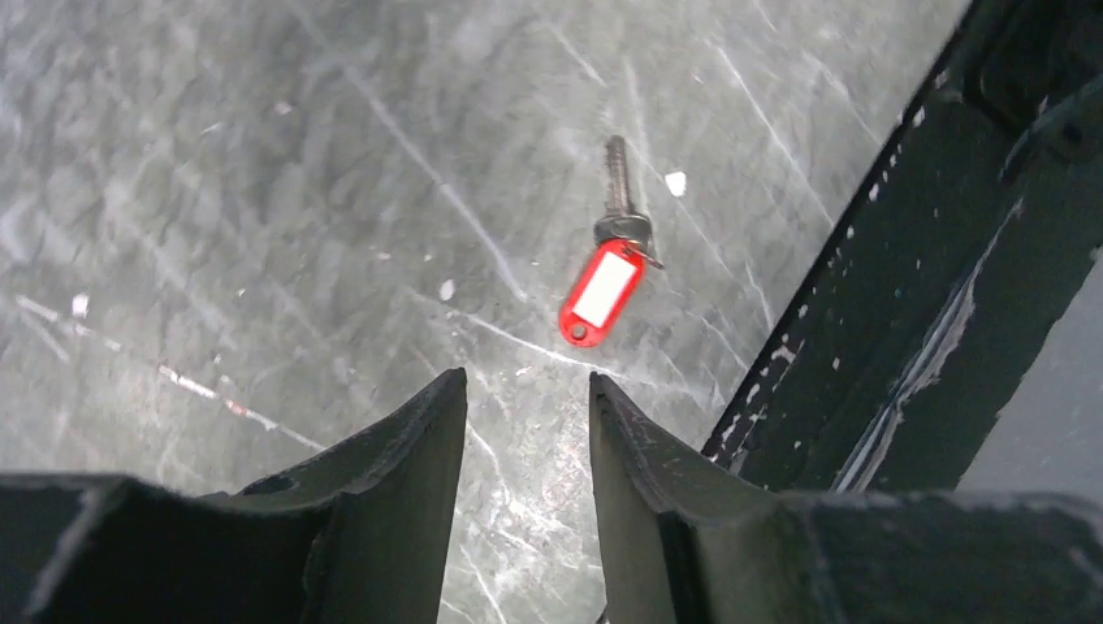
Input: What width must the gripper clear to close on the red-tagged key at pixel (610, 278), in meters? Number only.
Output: 0.022
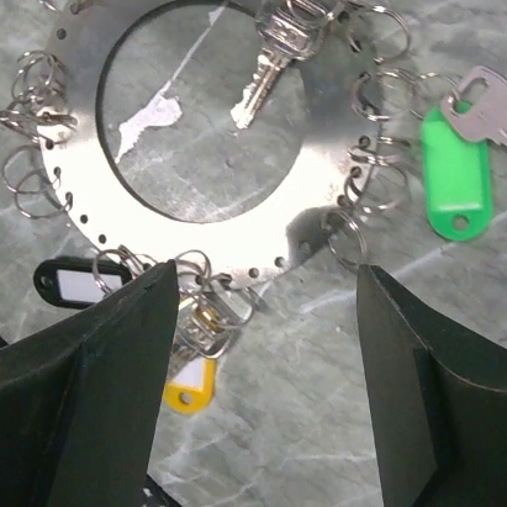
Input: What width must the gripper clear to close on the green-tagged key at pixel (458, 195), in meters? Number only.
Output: 0.022
